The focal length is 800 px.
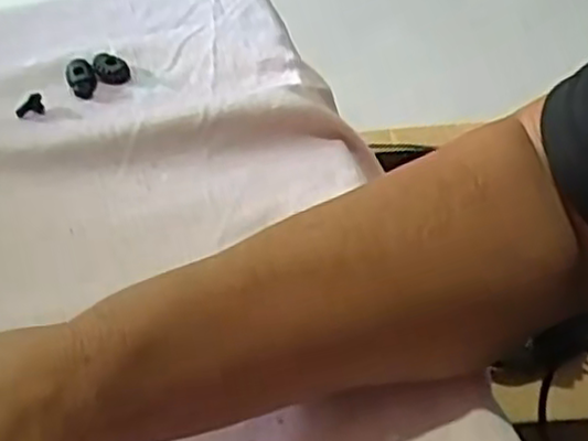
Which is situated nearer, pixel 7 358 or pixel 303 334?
pixel 7 358

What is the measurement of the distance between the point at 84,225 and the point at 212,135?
0.083 m

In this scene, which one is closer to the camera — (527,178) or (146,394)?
(146,394)

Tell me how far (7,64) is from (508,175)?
1.074 ft

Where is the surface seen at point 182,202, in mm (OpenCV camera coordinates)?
(-57, -9, 406)

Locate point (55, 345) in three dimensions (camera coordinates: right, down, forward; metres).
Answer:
(-0.073, 0.038, 0.241)

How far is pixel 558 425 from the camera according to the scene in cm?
57.6

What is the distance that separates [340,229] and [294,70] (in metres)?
0.201

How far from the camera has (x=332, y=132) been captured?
431 mm

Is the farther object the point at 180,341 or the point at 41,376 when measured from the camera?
the point at 180,341

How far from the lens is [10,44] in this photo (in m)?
0.505

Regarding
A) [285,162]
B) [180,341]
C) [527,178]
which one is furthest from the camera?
[285,162]

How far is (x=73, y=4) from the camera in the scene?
0.529 m

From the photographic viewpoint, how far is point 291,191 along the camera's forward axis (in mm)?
406

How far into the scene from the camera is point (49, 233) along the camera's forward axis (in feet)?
1.289

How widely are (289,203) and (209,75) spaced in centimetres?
11.6

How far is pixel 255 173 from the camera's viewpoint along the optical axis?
1.358 feet

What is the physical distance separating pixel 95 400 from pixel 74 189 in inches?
7.67

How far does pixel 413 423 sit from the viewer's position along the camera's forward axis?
12.37 inches

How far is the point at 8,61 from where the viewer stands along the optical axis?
494mm

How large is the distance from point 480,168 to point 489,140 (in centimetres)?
2.0

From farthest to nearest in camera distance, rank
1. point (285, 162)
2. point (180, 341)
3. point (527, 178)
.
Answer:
point (285, 162) → point (527, 178) → point (180, 341)

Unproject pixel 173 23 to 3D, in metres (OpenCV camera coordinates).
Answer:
(-0.078, -0.127, 0.512)
